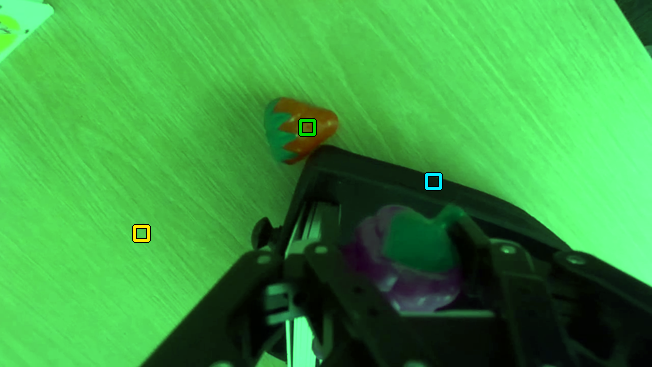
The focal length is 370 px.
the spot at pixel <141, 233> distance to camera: 12.4 inches
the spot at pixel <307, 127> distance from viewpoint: 9.3 inches
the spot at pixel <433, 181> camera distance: 10.3 inches
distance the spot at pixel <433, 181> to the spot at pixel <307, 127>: 3.8 inches
